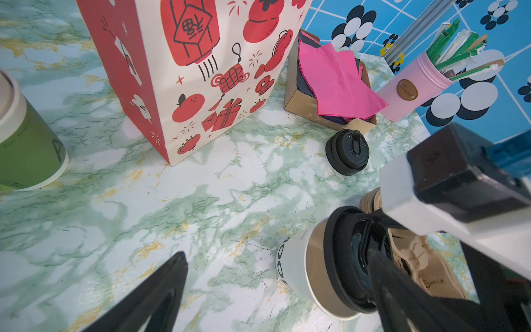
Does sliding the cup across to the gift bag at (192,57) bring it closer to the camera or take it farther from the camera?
closer

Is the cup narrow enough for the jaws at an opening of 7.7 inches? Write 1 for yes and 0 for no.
1

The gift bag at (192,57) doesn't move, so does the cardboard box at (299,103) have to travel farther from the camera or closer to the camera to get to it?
closer

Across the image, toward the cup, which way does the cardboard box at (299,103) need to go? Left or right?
right

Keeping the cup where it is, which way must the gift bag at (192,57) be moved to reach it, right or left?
right

